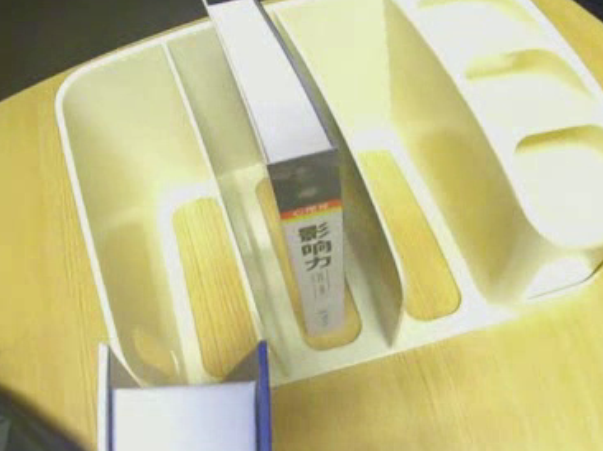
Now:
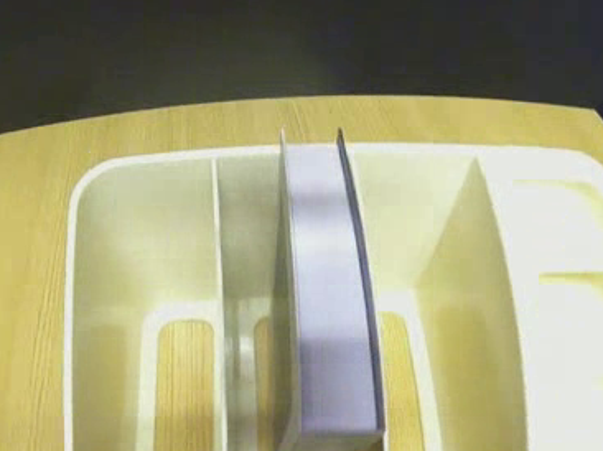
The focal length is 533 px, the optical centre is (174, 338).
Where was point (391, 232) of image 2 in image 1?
[344, 74]
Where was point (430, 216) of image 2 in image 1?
[373, 53]
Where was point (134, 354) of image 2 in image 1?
[154, 242]
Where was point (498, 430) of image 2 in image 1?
[492, 204]
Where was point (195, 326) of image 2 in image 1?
[202, 203]
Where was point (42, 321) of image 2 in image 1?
[67, 244]
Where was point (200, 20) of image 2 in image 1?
out of view
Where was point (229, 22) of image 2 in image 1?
out of view
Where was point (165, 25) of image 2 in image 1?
out of view
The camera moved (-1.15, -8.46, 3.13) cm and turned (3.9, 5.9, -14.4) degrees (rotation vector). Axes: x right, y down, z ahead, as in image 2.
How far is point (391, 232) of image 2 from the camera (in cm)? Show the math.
Match in image 1: (344, 74)
Lens distortion: too large to triangulate
Depth by eye ≈ 35.6 cm
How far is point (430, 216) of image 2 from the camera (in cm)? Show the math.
Match in image 1: (373, 53)
Lens distortion: too large to triangulate
Depth by eye ≈ 33.4 cm
